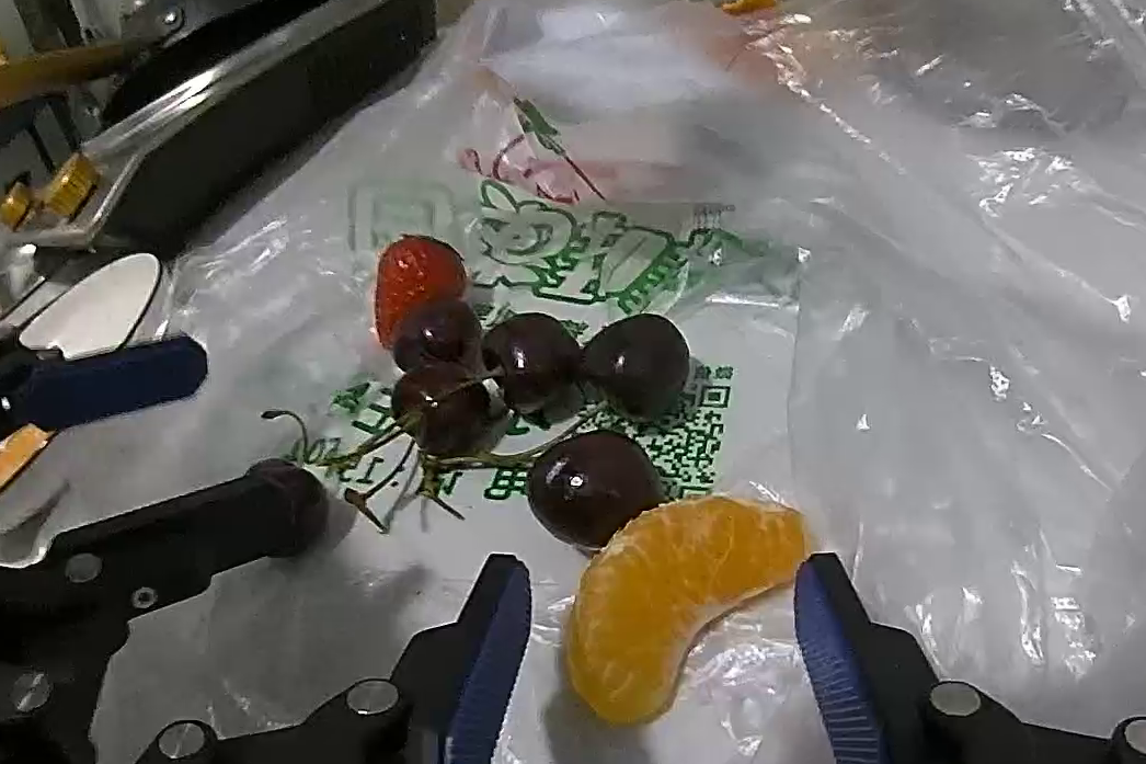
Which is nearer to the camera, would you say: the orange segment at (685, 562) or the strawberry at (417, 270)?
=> orange segment
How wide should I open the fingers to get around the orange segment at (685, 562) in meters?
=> 0.026
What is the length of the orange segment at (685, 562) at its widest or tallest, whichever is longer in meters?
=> 0.053
